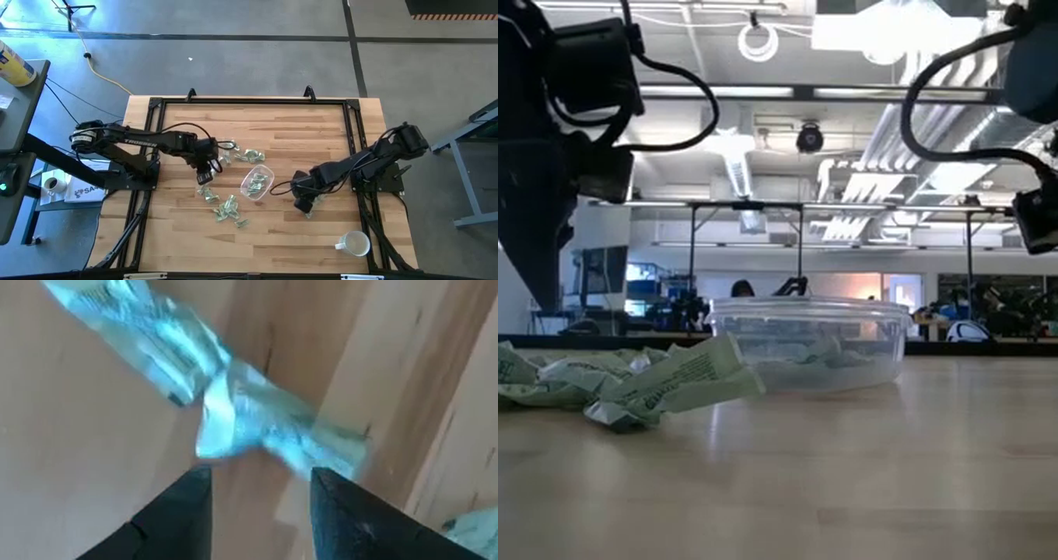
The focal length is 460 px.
What planar move lines the claw up with the twisted packet at (193, 386), no forward motion (cm)?
=> 2.1 centimeters left, then 1.4 centimeters up
Advance the TCP 10 centimeters along its approach direction: would it remain short of the twisted packet at (193, 386)? Yes or no?
=> no
